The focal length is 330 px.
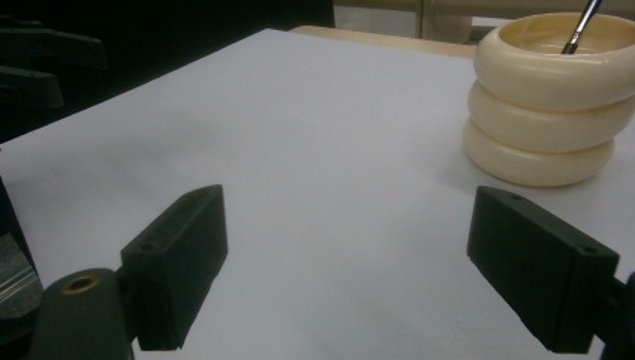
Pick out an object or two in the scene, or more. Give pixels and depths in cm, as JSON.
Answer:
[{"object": "cup", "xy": [550, 102], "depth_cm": 19.6}, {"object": "stick", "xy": [581, 26], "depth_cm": 22.3}]

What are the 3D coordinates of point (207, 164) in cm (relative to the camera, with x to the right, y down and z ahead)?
(-11.2, -1.7, 33.5)

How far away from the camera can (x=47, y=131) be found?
1.474 ft

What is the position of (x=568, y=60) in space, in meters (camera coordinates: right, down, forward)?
(0.144, -0.069, 0.184)

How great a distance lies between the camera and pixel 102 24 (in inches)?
31.25

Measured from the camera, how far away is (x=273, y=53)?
0.545 meters

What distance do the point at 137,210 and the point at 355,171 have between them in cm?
20.3

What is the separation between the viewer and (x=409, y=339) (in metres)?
0.178

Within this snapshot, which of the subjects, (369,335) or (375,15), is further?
(375,15)

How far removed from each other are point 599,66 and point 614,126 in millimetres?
48

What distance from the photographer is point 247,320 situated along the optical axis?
0.662 feet

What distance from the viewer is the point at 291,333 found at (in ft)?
0.627

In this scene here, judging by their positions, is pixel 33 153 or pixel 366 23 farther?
pixel 366 23

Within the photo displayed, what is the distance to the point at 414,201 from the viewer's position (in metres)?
0.253

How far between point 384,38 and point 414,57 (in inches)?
6.44

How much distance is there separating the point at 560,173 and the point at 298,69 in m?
0.359

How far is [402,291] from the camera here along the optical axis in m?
0.200

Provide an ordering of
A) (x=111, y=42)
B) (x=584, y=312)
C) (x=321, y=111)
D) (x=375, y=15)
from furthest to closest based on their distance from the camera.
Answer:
(x=375, y=15) → (x=111, y=42) → (x=321, y=111) → (x=584, y=312)
